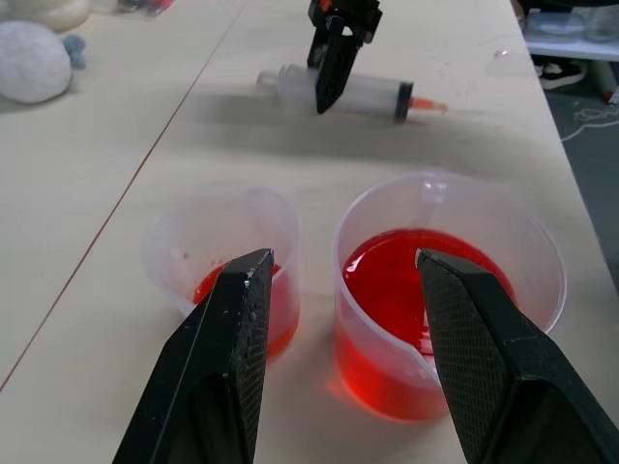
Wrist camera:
Query: Please determine how far apart the spot at x=475, y=378 and the spot at x=511, y=213 are. [centimetres] Just the number.
Result: 13.3
Query: Is it the spot at x=214, y=85 or the spot at x=343, y=97 that's farther from the camera?
Result: spot at x=214, y=85
Query: What is the depth value of the spot at x=68, y=333 in centimetres? Just the number.
Result: 24.9
Query: Distance of the spot at x=511, y=213 from the lens in centimetres? Just the number.
Result: 17.9
Query: Distance, the spot at x=214, y=85 to the spot at x=68, y=333 in centimetres? Just the number.
Result: 29.5
Query: please estimate depth for the spot at x=475, y=378
[centimetres] Just the number.
Result: 6.8
Query: From where this photo was taken, how far away is the spot at x=321, y=397 in centimetres? Just the number.
Result: 22.2
